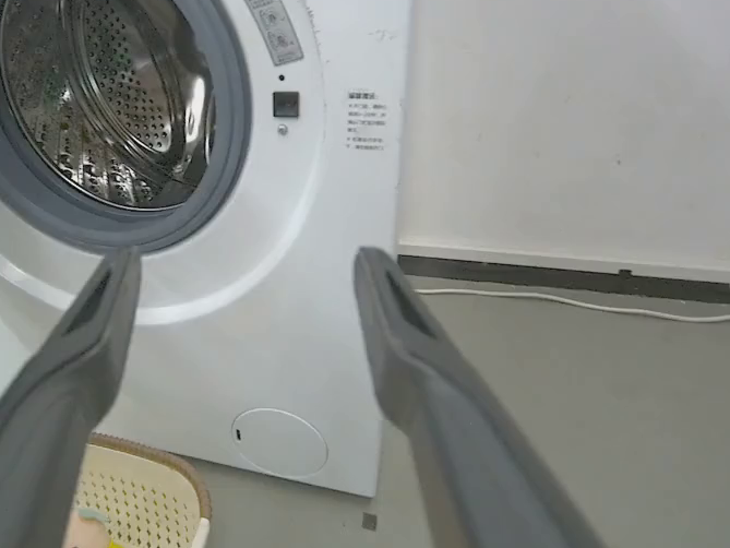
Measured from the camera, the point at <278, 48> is 413 millimetres away.
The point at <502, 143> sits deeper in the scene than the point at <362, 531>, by 315 millimetres.
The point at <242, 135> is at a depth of 454 millimetres.
